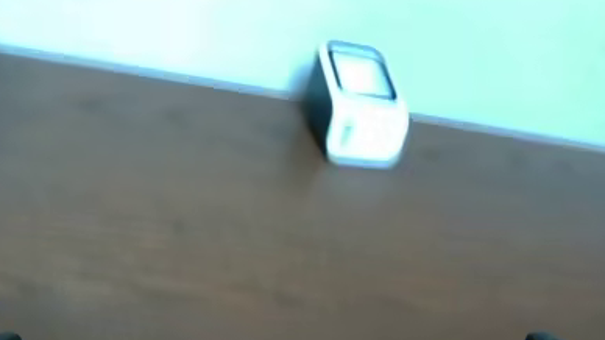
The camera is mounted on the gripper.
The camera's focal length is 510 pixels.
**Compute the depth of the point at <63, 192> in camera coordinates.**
About 37.1 cm.

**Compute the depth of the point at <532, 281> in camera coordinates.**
About 45.5 cm.

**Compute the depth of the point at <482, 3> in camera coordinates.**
About 64.0 cm.

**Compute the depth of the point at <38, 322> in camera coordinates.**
About 27.5 cm.

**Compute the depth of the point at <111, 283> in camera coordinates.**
About 31.4 cm.

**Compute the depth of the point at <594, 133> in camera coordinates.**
About 80.3 cm.

